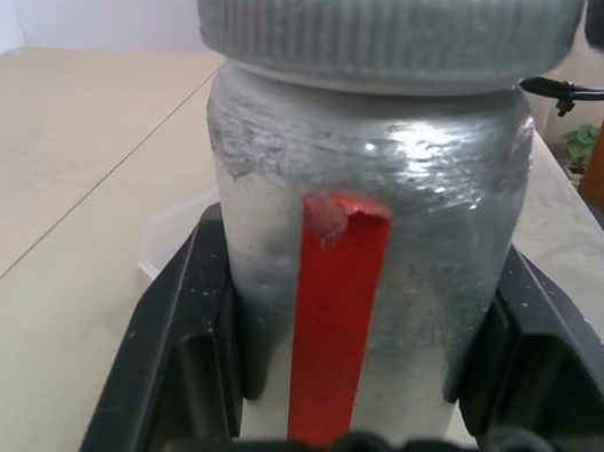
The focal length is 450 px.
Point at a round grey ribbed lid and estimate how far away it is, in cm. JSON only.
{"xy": [369, 22], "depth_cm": 4.9}
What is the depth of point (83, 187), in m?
0.336
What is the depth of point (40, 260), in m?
0.266
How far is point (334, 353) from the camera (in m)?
0.061
